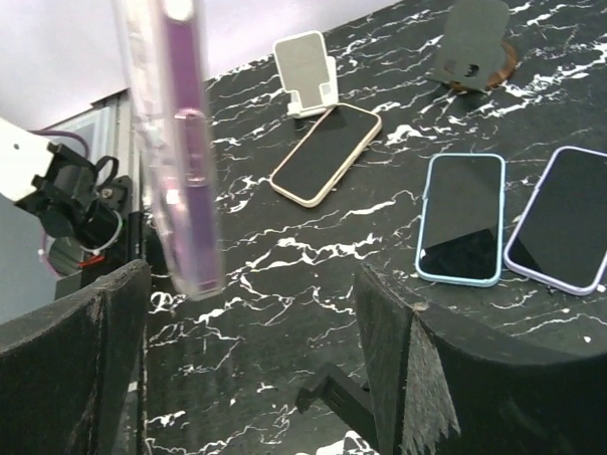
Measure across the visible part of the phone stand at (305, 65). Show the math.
True size ≈ 10.4 cm
Opposite edges: (298, 34), (317, 114)
Apparent size = √((317 - 298)² + (114 - 34)²) = 82 px
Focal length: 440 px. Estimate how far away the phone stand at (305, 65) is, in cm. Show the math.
Depth = focal length · true size / apparent size = 440 · 10.4 / 82 = 55.8 cm
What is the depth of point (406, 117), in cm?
54.4
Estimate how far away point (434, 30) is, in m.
0.609
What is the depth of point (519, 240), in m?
0.407
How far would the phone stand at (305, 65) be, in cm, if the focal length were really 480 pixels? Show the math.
Depth = focal length · true size / apparent size = 480 · 10.4 / 82 = 60.9 cm
